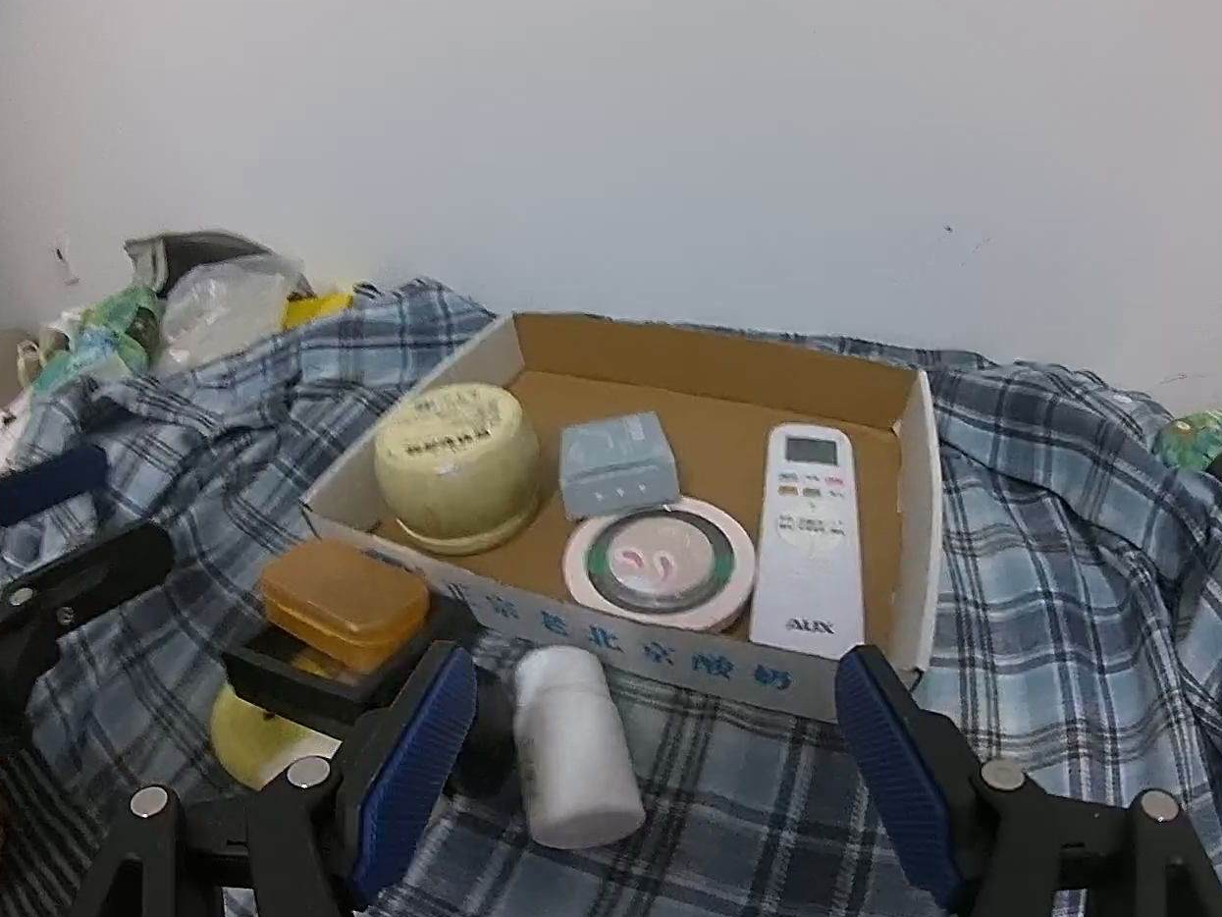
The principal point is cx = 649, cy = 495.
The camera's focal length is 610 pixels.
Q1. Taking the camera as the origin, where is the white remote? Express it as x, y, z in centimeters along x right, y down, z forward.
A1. (6.0, 2.0, 22.8)

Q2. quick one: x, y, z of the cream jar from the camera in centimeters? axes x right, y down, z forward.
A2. (-7.4, -1.0, 22.4)

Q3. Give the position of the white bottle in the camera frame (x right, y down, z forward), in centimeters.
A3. (-2.0, 7.2, 15.3)

